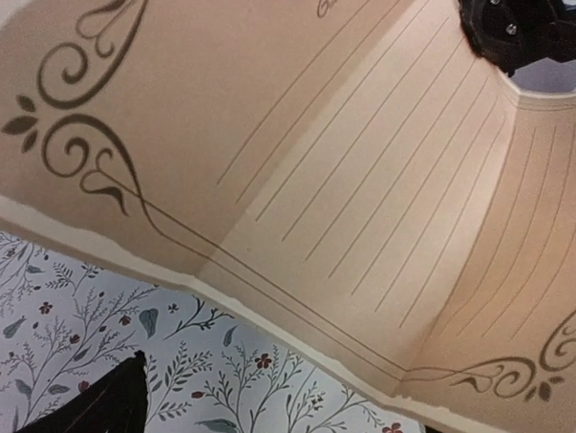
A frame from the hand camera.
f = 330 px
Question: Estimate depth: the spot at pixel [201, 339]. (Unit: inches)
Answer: roughly 10.5 in

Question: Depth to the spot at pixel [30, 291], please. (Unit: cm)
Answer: roughly 28.3 cm

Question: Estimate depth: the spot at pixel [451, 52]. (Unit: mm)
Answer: roughly 116 mm

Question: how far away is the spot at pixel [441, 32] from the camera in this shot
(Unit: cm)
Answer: roughly 11.4 cm

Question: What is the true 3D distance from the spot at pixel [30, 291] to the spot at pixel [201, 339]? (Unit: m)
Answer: roughly 0.217 m

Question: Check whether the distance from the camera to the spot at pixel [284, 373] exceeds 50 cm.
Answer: no

